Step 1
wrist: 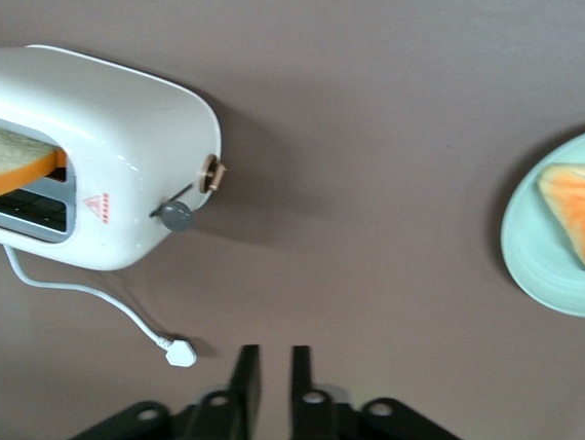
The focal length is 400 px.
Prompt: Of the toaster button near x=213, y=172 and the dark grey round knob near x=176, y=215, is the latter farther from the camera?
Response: no

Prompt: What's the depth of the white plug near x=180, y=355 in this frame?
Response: 52 cm

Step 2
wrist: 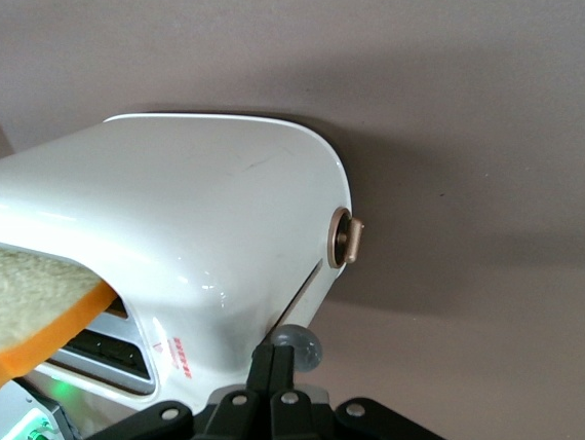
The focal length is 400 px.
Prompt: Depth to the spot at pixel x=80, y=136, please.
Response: 26 cm

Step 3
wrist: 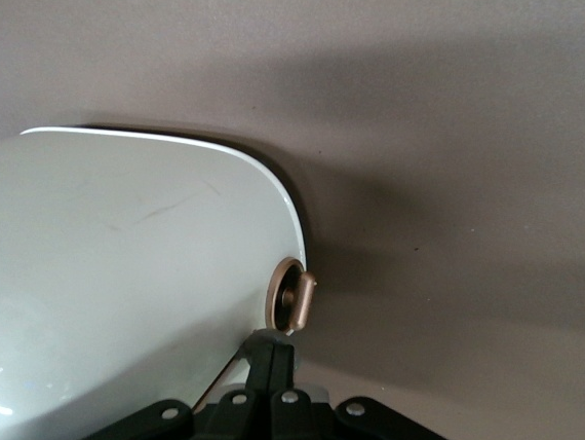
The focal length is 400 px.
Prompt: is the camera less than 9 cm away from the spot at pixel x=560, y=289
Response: no

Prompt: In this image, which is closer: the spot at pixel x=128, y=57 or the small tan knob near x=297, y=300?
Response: the small tan knob near x=297, y=300

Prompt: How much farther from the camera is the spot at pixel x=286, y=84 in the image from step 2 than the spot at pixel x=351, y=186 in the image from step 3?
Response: 6 cm

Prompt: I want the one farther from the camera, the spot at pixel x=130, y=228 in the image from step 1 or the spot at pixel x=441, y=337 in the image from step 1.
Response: the spot at pixel x=441, y=337 in the image from step 1

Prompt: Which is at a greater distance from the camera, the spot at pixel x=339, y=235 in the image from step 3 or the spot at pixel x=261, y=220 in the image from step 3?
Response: the spot at pixel x=339, y=235 in the image from step 3

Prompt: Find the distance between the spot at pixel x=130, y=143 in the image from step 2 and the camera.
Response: 23 cm

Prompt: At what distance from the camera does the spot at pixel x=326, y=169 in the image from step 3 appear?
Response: 21 cm

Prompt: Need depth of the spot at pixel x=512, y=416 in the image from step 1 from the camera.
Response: 49 cm

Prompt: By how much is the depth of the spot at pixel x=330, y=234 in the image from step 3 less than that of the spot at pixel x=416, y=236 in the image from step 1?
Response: 20 cm

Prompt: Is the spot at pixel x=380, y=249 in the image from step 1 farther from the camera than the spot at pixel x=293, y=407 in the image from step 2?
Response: yes

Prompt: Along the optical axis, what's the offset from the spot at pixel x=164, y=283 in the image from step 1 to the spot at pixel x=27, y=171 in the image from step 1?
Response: -23 cm

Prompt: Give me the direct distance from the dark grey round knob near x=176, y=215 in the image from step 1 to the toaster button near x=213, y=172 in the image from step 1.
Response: 10 cm

